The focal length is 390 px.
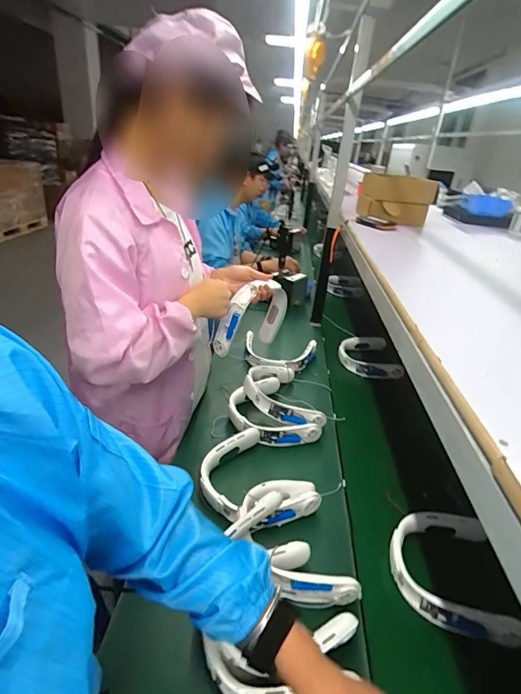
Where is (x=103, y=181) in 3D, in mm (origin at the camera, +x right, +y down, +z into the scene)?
(-275, -289, 683)

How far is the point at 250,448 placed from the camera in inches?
37.74

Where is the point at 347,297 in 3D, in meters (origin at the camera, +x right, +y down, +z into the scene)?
(0.446, -0.254, 2.019)

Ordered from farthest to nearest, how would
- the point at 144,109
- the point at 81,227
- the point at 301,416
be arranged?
the point at 301,416 > the point at 144,109 > the point at 81,227

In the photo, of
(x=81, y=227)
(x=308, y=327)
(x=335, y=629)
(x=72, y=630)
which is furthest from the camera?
(x=308, y=327)

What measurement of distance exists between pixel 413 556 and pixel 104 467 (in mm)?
686

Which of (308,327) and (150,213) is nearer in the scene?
(150,213)

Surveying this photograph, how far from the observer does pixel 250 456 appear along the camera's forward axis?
939 mm

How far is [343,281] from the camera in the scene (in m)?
2.138

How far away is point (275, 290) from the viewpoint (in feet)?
3.281

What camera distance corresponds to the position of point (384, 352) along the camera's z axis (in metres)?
1.481

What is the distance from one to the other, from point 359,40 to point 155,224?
1129 millimetres

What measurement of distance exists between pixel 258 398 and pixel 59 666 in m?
0.795

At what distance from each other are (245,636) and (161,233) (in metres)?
0.649

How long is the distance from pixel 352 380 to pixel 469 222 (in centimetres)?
80.3

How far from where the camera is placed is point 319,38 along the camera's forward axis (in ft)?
4.548

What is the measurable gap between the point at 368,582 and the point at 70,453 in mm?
718

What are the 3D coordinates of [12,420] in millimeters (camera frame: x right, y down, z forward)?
(-151, 45, 239)

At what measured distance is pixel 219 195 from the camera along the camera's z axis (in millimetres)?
855

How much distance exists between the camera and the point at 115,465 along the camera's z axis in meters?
0.345

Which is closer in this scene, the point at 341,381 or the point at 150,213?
the point at 150,213

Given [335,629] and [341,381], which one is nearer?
[335,629]

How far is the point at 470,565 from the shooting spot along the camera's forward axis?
2.371 ft
